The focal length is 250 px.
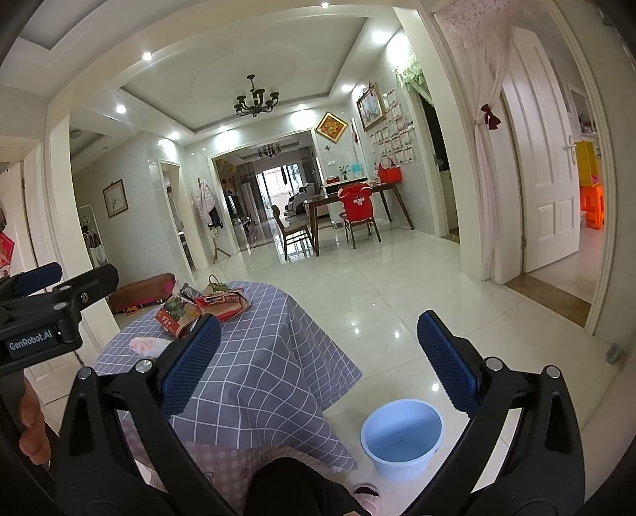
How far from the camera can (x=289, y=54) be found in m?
2.40

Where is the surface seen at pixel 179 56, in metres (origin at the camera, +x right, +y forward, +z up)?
(-1.411, 1.608, 1.898)

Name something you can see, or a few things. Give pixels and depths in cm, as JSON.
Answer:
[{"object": "pale blue bin", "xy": [401, 439], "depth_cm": 62.5}, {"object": "blue-grey checked cloth", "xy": [262, 357], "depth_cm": 35.2}, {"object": "crumpled pink-white plastic bag", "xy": [144, 344], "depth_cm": 36.7}]

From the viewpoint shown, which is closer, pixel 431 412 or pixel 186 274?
pixel 431 412

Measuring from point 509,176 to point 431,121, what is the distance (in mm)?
1526

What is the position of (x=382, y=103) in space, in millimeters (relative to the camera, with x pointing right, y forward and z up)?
(904, 3009, 2003)

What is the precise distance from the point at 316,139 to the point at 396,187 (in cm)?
210.0

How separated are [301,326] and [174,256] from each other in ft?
10.78

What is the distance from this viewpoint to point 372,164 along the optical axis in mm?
4132

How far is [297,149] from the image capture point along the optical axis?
16.694 ft

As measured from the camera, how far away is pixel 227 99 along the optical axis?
319.1cm

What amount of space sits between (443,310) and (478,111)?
130.5cm

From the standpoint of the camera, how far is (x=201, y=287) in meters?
3.11

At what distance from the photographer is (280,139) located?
4624mm

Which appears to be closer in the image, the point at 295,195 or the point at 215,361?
the point at 215,361

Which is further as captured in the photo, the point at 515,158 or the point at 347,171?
the point at 347,171

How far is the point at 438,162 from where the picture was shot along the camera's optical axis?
260.7 centimetres

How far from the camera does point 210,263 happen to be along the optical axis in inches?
168.16
